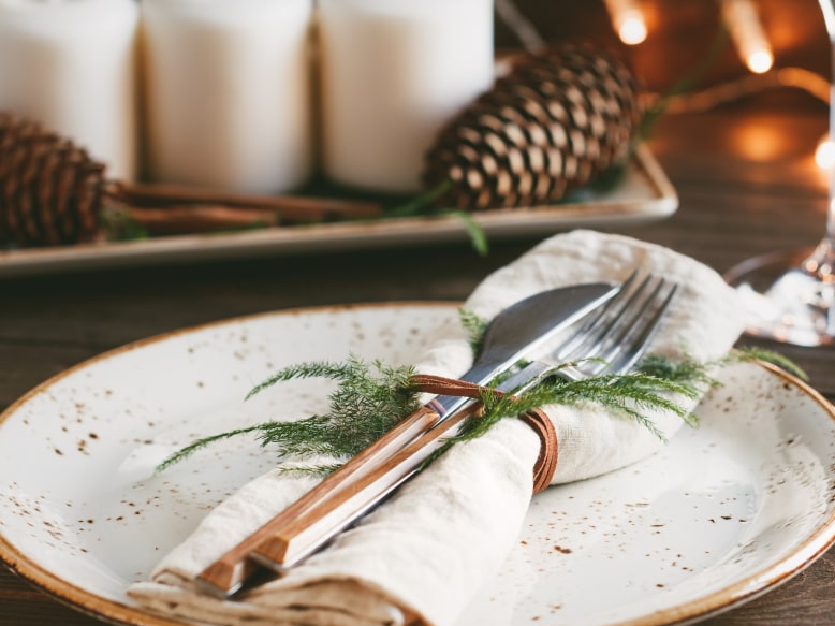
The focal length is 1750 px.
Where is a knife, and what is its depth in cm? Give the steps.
Pixel: (488, 366)
Endpoints: (205, 588), (601, 282)
Size in pixels = sqrt((601 - 205)**2 + (588 - 282)**2) = 500 px
True size ~ 15.8 cm
Depth = focal length * true size / size in pixels = 1750 * 15.8 / 500 = 55.3 cm
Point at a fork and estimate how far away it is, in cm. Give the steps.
Pixel: (569, 359)
Endpoints: (257, 562), (675, 288)
Size in pixels = sqrt((675 - 257)**2 + (562 - 288)**2) = 500 px
True size ~ 15.8 cm
Depth = focal length * true size / size in pixels = 1750 * 15.8 / 500 = 55.3 cm
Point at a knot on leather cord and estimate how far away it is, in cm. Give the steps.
Pixel: (527, 418)
Endpoints: (413, 375), (557, 459)
Size in pixels = sqrt((557 - 413)**2 + (459 - 375)**2) = 167 px
True size ~ 5.0 cm
Depth = focal length * true size / size in pixels = 1750 * 5.0 / 167 = 52.4 cm
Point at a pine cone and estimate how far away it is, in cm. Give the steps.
Pixel: (537, 131)
Endpoints: (427, 187), (633, 77)
Size in pixels = sqrt((633 - 427)**2 + (187 - 77)**2) = 234 px
True size ~ 10.9 cm
Depth = focal length * true size / size in pixels = 1750 * 10.9 / 234 = 81.5 cm
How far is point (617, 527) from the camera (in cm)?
51.7
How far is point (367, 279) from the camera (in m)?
0.768
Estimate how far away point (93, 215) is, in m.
0.749
